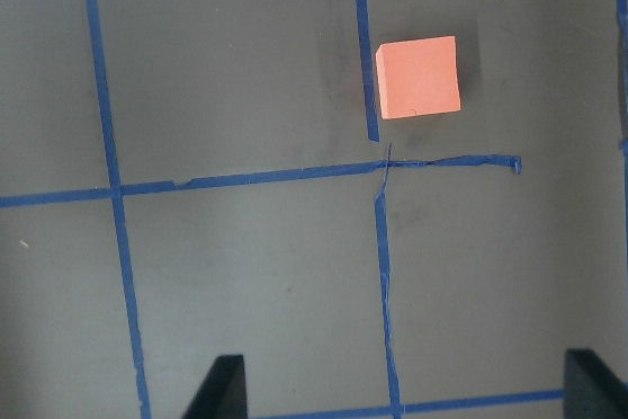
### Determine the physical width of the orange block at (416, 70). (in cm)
roughly 6.3 centimetres

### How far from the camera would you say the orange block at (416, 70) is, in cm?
roughly 42.6 centimetres

